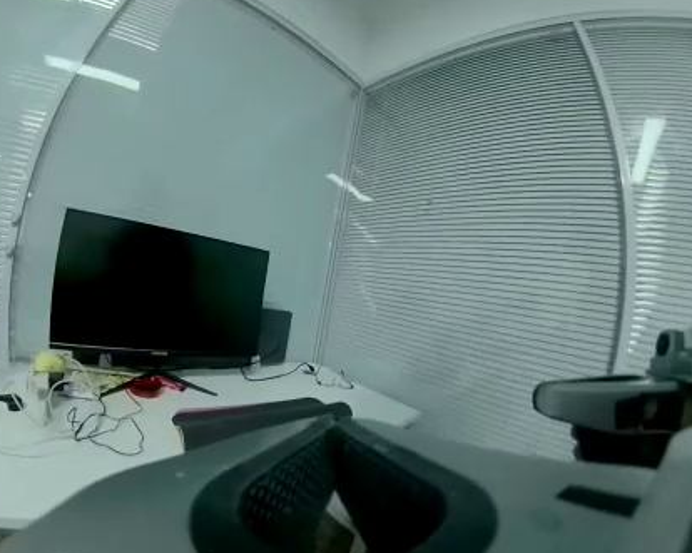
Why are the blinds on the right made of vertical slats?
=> They aren't; the slats are horizontal.
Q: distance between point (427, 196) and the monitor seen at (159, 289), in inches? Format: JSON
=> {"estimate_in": 40}
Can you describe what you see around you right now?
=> I'm in an office-like space with glass partitions, some covered by horizontal blinds, and light fixtures reflecting in the glass. A white desk holds a black screen on a stand, tangled cables and a few small items, including something red and something yellowish. Dark gripper fingers show at the bottom of my view, and there's part of a chair by the desk.
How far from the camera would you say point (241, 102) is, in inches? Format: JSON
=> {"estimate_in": 34}
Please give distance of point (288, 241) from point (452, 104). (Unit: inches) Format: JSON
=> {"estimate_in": 38}
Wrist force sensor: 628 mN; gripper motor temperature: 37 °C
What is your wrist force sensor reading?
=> 628 mN
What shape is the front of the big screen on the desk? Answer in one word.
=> Rectangular
